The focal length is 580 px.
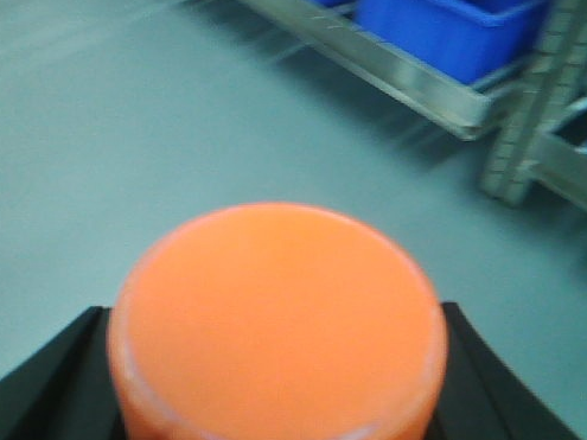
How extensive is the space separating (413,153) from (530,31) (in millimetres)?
448

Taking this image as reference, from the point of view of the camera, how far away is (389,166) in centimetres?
166.6

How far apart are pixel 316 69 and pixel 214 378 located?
1923 mm

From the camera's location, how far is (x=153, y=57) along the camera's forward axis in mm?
1994

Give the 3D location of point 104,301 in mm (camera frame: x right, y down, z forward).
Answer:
(-398, 172, 1238)

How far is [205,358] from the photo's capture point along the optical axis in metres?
0.081

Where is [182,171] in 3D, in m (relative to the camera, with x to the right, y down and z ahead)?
(-0.300, -0.131, 1.561)

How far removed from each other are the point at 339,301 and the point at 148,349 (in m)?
0.029

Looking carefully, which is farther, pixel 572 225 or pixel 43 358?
pixel 572 225

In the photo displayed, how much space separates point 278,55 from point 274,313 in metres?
1.934

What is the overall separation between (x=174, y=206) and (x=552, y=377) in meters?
0.901

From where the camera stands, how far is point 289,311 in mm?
87

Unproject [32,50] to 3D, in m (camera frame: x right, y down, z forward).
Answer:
(-0.853, -0.554, 1.852)

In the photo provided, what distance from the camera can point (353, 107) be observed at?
1.803 m

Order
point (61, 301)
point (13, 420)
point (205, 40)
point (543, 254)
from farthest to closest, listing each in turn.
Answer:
point (205, 40)
point (543, 254)
point (61, 301)
point (13, 420)

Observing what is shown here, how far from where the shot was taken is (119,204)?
141.6cm

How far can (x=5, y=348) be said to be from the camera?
1152 mm

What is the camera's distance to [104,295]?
125.7cm

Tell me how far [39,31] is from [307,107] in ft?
3.165

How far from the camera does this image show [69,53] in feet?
6.188

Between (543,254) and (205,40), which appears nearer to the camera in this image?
(543,254)

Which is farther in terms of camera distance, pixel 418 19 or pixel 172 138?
pixel 172 138

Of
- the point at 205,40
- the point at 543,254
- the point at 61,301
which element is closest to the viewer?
the point at 61,301
